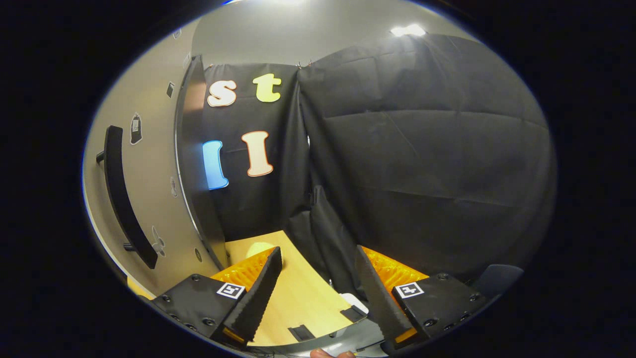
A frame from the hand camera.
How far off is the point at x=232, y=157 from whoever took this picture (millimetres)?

The point at x=232, y=157 has a depth from the camera of 762 millimetres.

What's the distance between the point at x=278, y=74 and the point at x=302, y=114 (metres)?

A string stretched from the point at x=278, y=74 to the point at x=302, y=114 would measure 0.413 metres.

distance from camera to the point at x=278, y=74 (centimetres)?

In camera coordinates, the point at x=278, y=74 has a depth of 82.7 centimetres.

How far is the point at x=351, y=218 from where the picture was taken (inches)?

The point at x=351, y=218 sits 30.1 inches from the camera.

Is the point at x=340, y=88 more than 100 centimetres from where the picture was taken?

No.

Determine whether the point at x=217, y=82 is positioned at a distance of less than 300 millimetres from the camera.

No.

